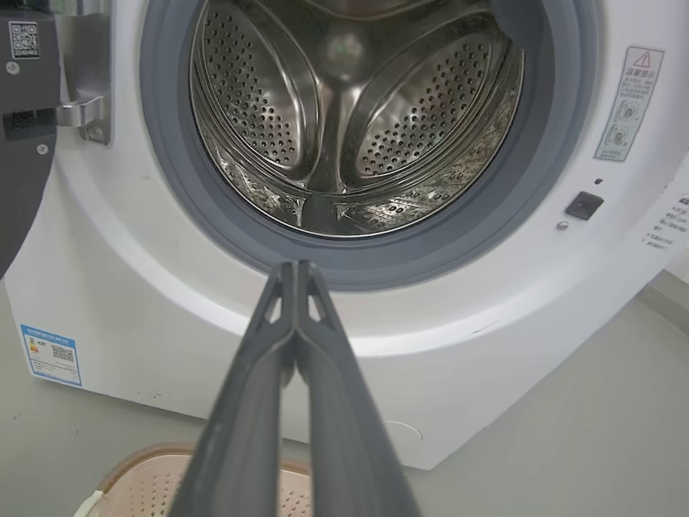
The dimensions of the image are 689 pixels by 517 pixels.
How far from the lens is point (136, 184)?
1.053 ft

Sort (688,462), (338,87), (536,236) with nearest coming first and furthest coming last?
(536,236), (338,87), (688,462)

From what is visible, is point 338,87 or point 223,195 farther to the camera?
point 338,87

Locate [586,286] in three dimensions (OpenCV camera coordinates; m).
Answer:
(0.220, 0.026, 0.364)

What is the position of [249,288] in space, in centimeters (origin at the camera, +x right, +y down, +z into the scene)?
(-10.2, 3.3, 39.6)

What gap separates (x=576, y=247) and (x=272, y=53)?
0.53 m

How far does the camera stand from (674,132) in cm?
29.0

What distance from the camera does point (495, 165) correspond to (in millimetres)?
365

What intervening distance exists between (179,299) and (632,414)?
1032mm

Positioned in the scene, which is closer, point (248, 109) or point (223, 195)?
point (223, 195)

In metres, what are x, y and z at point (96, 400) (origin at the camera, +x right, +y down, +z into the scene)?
(-0.362, 0.210, 0.510)

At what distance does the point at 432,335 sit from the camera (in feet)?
1.38

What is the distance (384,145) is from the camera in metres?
0.70

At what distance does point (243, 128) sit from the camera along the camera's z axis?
2.253ft

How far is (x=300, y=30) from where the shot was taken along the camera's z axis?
58.1 cm

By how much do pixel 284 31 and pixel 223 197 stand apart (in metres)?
0.37

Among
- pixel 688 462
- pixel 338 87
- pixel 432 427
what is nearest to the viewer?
pixel 432 427

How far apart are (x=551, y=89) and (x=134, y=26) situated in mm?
306

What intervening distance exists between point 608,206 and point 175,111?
0.37 metres

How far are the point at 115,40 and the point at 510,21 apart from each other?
0.30 metres

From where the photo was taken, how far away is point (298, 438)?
1.768 ft

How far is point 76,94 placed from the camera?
10.50 inches

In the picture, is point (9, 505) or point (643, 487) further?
point (643, 487)
